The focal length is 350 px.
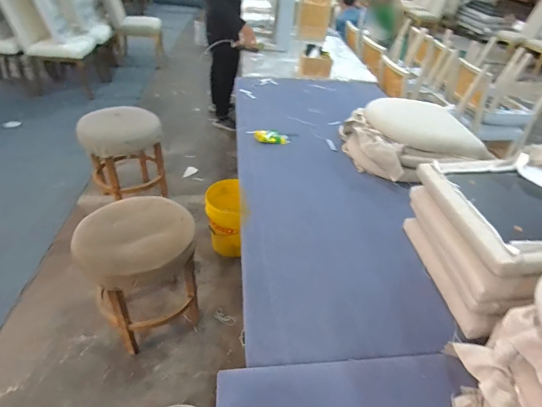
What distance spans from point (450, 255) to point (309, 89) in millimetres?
1410

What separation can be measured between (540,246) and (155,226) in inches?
48.97

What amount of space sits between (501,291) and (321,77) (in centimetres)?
211.9

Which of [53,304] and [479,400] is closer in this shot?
[479,400]

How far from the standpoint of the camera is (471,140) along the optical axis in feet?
5.030

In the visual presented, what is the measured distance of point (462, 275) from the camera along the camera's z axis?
92.3 cm

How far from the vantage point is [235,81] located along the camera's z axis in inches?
90.16

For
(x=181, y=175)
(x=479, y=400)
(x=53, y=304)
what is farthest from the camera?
(x=181, y=175)

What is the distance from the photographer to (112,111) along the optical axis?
1975 millimetres

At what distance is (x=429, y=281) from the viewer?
1.000 m

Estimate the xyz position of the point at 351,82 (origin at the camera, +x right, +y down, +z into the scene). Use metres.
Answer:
(0.610, -0.918, 2.610)

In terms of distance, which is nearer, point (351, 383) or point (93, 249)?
point (351, 383)

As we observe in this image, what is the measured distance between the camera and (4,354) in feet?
5.091

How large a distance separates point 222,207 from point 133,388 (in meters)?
0.982

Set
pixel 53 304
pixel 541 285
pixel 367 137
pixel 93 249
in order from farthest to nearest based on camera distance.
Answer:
pixel 53 304
pixel 367 137
pixel 93 249
pixel 541 285

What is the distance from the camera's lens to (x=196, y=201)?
242.6 centimetres

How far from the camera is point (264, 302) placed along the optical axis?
968 millimetres

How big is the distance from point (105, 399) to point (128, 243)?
0.675 meters

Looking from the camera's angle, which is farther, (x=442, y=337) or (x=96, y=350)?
(x=96, y=350)

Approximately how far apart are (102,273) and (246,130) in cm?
89.8

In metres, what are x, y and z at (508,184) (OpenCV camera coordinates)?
(0.731, -0.058, 1.031)

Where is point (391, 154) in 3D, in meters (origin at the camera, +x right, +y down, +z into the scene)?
(0.497, -0.200, 1.402)

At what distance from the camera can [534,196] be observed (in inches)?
38.94
